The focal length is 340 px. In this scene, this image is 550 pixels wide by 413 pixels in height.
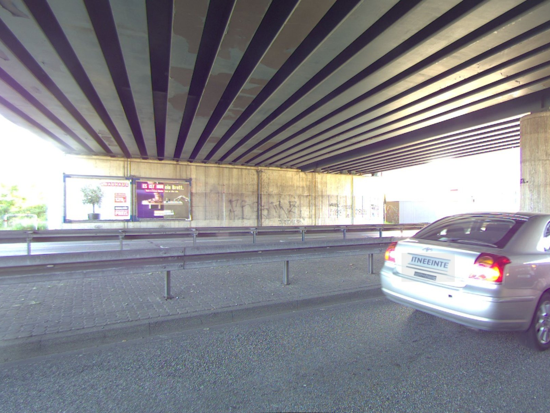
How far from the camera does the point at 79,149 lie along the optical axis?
22.8 metres

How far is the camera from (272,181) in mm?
28336

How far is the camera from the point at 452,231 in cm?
413

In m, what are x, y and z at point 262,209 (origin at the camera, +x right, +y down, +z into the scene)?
(-0.96, 0.21, 27.95)

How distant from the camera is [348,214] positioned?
31.9 meters

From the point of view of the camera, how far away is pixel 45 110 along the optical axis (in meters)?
15.5

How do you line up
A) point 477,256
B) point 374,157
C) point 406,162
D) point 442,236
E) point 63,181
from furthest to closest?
1. point 406,162
2. point 374,157
3. point 63,181
4. point 442,236
5. point 477,256

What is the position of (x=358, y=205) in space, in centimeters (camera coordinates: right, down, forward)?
(819, -10, 3256)

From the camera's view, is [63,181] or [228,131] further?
[63,181]

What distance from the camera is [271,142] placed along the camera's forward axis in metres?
19.7

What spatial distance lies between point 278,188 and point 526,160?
19.0 m

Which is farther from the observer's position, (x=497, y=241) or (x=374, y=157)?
(x=374, y=157)

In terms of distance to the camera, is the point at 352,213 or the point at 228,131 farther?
the point at 352,213

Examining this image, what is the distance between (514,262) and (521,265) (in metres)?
0.11

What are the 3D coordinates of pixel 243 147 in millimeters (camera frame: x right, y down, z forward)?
(-1959, -3546, 21335)

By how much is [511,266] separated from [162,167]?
2378 centimetres

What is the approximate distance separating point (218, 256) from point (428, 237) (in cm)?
287

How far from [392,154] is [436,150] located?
356 centimetres

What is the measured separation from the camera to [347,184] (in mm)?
31847

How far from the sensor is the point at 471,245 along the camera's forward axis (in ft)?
11.4

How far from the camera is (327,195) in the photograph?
30818 millimetres

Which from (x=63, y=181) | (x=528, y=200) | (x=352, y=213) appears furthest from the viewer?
(x=352, y=213)

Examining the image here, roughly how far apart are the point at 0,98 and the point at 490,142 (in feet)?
78.4
